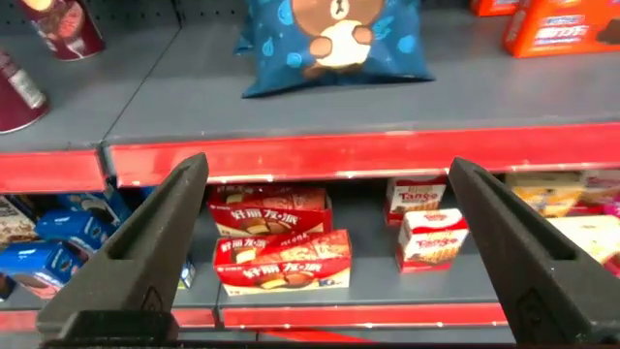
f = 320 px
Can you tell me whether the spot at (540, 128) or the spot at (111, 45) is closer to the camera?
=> the spot at (540, 128)
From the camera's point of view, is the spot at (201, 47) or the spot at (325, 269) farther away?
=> The spot at (325, 269) is further away.
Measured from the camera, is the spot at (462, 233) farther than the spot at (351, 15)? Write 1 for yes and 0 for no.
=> 1
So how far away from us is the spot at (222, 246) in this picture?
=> 56.3 centimeters or so.
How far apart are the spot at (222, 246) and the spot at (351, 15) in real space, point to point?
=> I get 43.3 centimeters.
